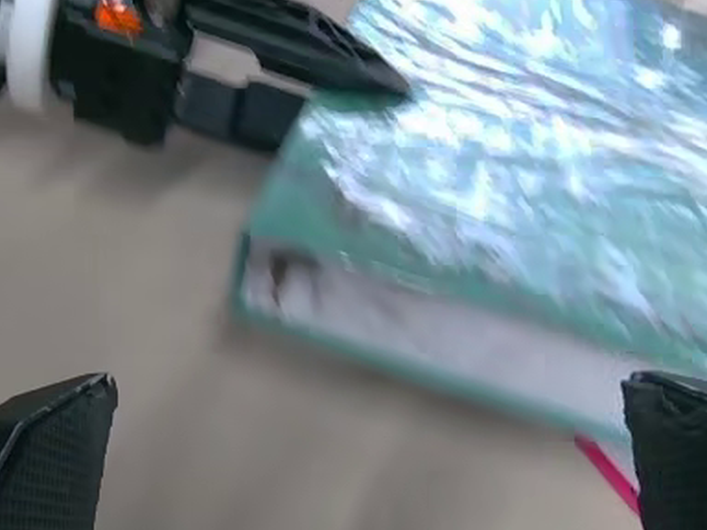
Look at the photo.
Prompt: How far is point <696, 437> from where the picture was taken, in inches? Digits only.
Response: 3.3

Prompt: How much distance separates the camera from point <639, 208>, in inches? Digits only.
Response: 8.4

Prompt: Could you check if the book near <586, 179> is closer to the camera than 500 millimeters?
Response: yep

